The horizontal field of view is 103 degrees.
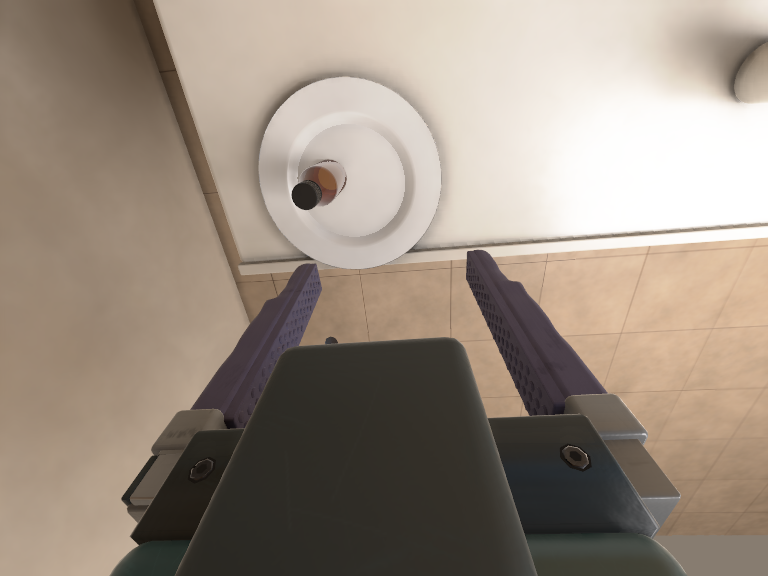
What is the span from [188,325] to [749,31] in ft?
5.085

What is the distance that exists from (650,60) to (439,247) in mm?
338

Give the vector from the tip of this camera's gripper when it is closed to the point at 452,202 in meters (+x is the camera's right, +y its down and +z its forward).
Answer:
(0.099, -0.119, 0.289)

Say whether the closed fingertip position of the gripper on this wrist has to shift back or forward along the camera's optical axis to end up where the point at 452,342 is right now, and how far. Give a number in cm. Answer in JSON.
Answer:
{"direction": "back", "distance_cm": 12.0}

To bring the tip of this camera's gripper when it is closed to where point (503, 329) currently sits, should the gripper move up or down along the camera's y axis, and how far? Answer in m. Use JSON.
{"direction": "down", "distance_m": 0.024}

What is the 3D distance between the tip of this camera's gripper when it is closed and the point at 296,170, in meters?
0.339

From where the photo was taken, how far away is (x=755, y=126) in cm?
39.7

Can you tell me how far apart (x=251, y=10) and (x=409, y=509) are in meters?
0.509

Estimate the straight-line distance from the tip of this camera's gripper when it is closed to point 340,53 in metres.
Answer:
0.355

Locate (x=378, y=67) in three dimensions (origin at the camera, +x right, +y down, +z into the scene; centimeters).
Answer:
(-0.7, -27.7, 38.2)

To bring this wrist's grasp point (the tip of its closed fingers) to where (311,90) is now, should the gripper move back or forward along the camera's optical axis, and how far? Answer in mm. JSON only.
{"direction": "forward", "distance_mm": 214}

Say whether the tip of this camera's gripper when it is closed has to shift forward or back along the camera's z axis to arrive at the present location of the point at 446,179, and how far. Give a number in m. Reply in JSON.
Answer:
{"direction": "forward", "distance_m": 0.274}

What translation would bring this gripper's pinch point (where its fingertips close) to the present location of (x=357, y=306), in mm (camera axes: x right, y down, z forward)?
(-144, 107, 1439)

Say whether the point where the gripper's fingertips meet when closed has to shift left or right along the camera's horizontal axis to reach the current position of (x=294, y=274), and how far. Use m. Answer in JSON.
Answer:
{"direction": "left", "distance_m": 0.050}

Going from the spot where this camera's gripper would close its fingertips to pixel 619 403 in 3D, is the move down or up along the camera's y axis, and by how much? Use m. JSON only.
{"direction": "down", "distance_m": 0.036}

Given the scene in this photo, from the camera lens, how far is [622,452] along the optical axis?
0.205 ft

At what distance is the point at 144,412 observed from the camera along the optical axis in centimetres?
99.4

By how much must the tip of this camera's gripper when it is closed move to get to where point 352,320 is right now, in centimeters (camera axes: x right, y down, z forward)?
(-17.5, 18.6, 148.2)

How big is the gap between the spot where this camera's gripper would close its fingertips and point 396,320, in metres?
1.484

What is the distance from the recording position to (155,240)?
3.552 ft
